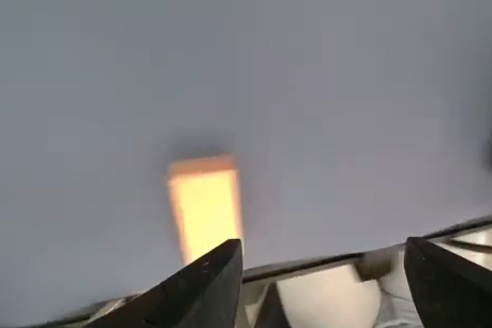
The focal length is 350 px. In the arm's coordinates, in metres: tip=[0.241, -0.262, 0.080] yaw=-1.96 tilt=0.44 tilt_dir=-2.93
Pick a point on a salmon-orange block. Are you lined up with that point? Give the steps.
Salmon-orange block: pixel (205, 207)
Spot straight below the gripper: (268, 126)
Error right in the picture ≈ -0.037 m
Error up in the picture ≈ -0.031 m
Picture right, in the arm's axes = (cos(yaw), sin(yaw)) = (cos(-1.96), sin(-1.96)) = (-0.379, -0.925)
Picture up, in the arm's axes = (-sin(yaw), cos(yaw)) = (0.925, -0.379)
Move = error right × picture right + error up × picture up = -0.037 × (-0.379, -0.925) + (-0.031) × (0.925, -0.379) = (-0.015, 0.046) m
Goal = tip + move = (0.241, -0.262) + (-0.015, 0.046) = (0.226, -0.216) m
Distance to move = √((-0.015)² + 0.046²) = 0.048 m
Lined up (within 0.02 m)? 0.048 ≥ 0.02, so no
